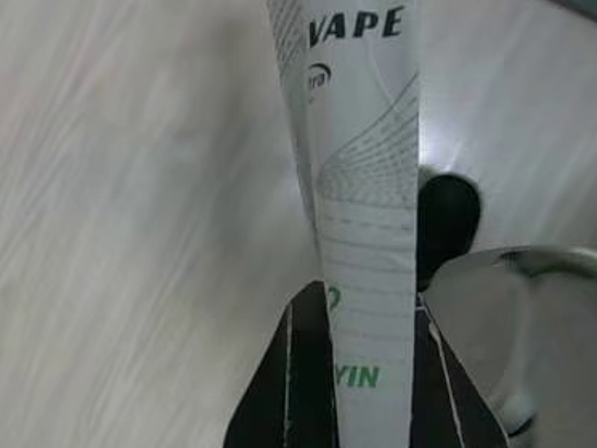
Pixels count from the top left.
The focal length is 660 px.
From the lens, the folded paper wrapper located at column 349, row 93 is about 7cm away.
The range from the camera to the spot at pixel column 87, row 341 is 66cm.
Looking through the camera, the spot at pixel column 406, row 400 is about 7cm away.
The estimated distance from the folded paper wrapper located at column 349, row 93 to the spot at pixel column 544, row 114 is 58cm.
